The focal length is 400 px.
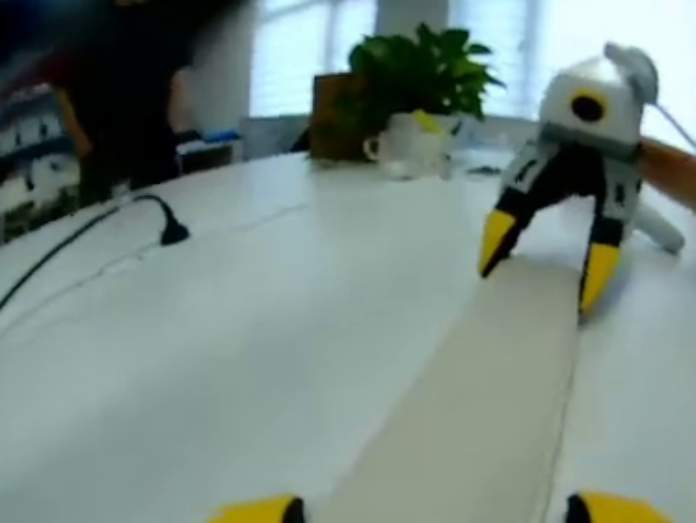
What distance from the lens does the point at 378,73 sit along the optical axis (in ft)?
2.829

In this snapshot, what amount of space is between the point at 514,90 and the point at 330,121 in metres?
1.799

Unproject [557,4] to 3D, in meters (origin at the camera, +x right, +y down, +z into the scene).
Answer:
(1.165, -1.731, 1.846)

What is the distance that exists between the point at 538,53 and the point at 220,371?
2.623 meters

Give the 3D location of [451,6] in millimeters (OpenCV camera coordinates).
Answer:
(593, -1863, 2307)

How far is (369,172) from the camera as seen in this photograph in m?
0.825

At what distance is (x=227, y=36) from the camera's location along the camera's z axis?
3.958 metres

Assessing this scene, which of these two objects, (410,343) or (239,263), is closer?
(410,343)

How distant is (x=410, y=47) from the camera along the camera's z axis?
825 millimetres

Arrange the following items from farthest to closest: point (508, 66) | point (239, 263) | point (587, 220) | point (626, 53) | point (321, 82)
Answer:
point (508, 66), point (321, 82), point (587, 220), point (239, 263), point (626, 53)

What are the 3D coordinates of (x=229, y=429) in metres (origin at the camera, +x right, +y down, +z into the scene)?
(-0.055, 0.070, 0.155)

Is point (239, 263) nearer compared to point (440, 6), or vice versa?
point (239, 263)

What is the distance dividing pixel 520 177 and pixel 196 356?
0.246 m

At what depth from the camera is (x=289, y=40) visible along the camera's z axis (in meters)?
3.381

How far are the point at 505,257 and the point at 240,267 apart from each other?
0.217 meters

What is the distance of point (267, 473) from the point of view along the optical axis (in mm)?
131

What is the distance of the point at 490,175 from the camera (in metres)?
0.811

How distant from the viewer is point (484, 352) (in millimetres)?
160

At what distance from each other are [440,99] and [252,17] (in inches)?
151.86

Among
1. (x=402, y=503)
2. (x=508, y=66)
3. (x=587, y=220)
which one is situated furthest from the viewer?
(x=508, y=66)

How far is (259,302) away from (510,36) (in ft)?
8.637

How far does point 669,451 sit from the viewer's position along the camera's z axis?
112 mm

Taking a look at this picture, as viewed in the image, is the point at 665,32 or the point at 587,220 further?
the point at 665,32
